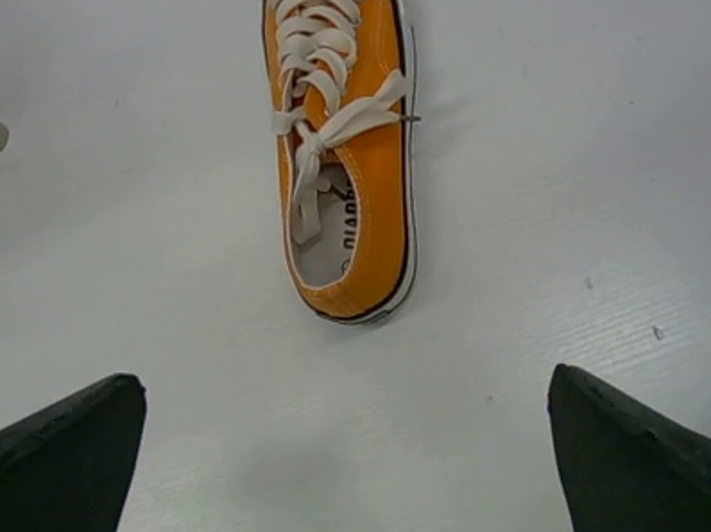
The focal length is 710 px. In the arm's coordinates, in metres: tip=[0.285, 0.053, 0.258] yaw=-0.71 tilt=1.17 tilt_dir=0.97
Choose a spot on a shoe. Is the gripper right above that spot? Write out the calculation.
Shoe: pixel (335, 29)
Going straight down, the gripper lands at: (478, 452)
Gap right in the image: about -0.055 m
Gap up in the image: about 0.215 m
Image right, in the arm's axes = (cos(yaw), sin(yaw)) = (cos(-0.71), sin(-0.71)) = (0.758, -0.652)
Image up, in the arm's axes = (-sin(yaw), cos(yaw)) = (0.652, 0.758)
Move = gap right * image right + gap up * image up = -0.055 * (0.758, -0.652) + 0.215 * (0.652, 0.758) = (0.098, 0.199) m
Target = tip + move = (0.285, 0.053) + (0.098, 0.199) = (0.383, 0.252) m
Length of the move = sqrt(0.098^2 + 0.199^2) = 0.222 m
Lined up (within 0.02 m)? 0.222 >= 0.02, so no
